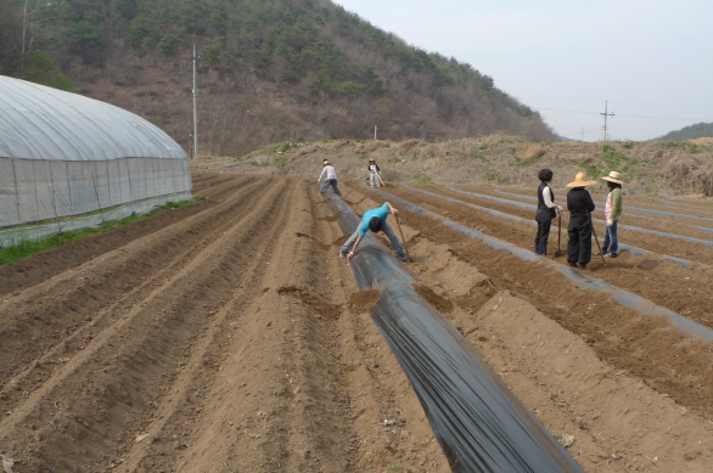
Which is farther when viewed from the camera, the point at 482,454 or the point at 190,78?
the point at 190,78

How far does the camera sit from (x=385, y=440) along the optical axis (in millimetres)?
4195

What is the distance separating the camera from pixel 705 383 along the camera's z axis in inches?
186

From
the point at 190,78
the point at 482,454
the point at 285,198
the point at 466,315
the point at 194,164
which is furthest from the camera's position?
the point at 190,78

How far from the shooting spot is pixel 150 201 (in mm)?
17303

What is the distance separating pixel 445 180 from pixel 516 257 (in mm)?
23903

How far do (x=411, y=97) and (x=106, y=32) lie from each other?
113ft

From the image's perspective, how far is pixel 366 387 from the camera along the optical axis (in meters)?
5.14

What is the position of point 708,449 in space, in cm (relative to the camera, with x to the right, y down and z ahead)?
(222, 134, 365)

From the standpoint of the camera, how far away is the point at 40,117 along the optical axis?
42.1 ft

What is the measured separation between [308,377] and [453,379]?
1.31 metres

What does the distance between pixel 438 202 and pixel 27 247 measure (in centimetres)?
1285

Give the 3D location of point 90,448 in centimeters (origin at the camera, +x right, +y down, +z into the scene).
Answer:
(-185, 148, 420)

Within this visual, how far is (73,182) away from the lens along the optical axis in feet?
41.5

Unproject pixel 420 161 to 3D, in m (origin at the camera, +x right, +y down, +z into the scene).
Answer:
(3.85, -4.52, 35.80)

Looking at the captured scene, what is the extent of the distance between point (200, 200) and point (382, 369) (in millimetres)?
16605

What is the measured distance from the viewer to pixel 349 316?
7145 mm

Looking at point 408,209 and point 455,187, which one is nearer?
point 408,209

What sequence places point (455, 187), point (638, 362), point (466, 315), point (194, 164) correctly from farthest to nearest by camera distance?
point (194, 164) → point (455, 187) → point (466, 315) → point (638, 362)

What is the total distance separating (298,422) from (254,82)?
61602mm

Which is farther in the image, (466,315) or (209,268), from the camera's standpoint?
(209,268)

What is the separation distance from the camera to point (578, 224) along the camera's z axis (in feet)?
28.1

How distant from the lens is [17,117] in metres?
11.9
